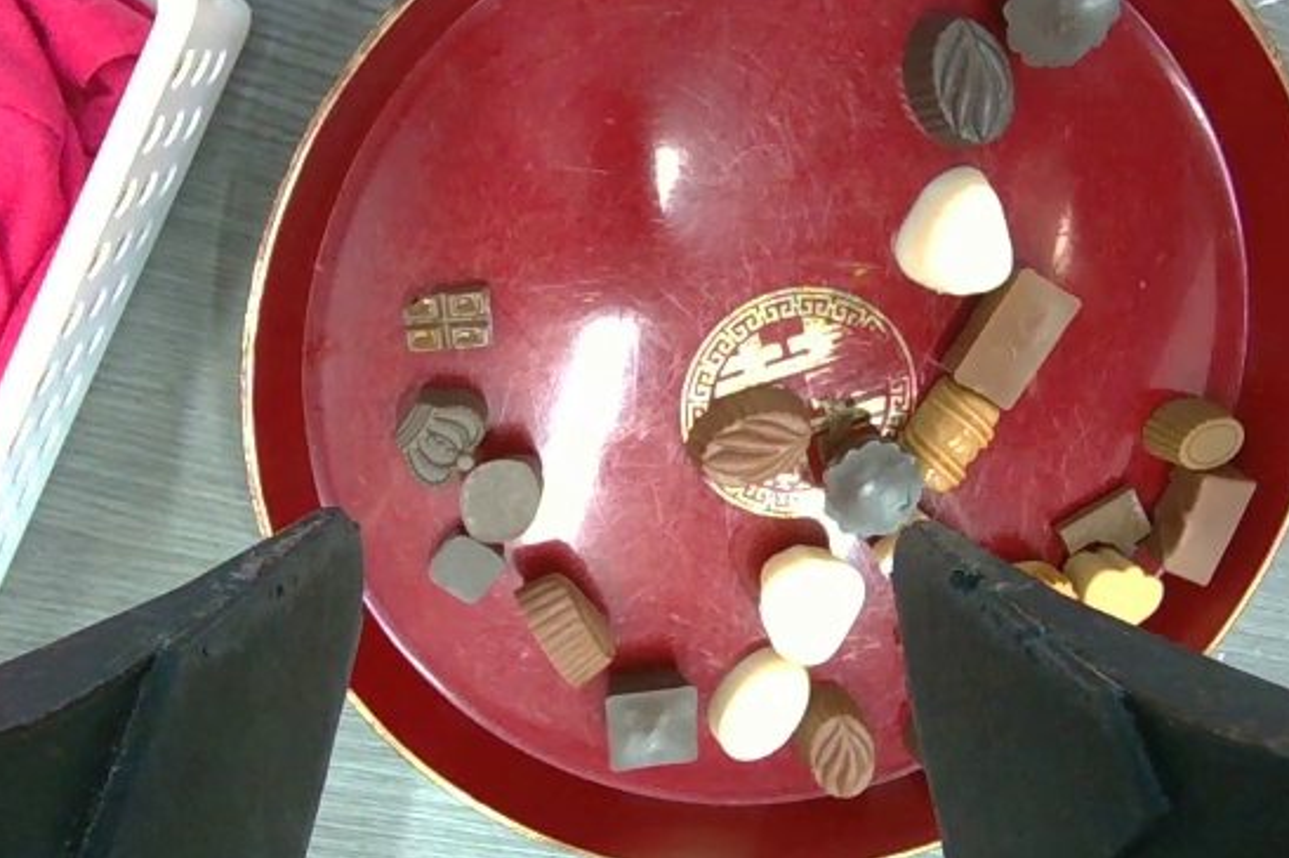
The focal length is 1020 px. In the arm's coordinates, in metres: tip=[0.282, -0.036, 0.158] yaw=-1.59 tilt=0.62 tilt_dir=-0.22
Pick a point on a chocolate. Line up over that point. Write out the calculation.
Chocolate: at (873, 489)
Where the gripper would land: (562, 345)
Error right in the picture ≈ 0.084 m
Error up in the picture ≈ -0.039 m
Picture right, in the arm's axes = (cos(yaw), sin(yaw)) = (cos(-1.59), sin(-1.59)) = (-0.019, -1.000)
Picture up, in the arm's axes = (-sin(yaw), cos(yaw)) = (1.000, -0.019)
Move = error right · picture right + error up · picture up = 0.084 · (-0.019, -1.000) + (-0.039) · (1.000, -0.019) = (-0.041, -0.083) m
Target = tip + move = (0.282, -0.036) + (-0.041, -0.083) = (0.241, -0.119) m
Length of the move = √((-0.041)² + (-0.083)²) = 0.093 m
Already lined up (within 0.02 m)? 0.093 ≥ 0.02, so no
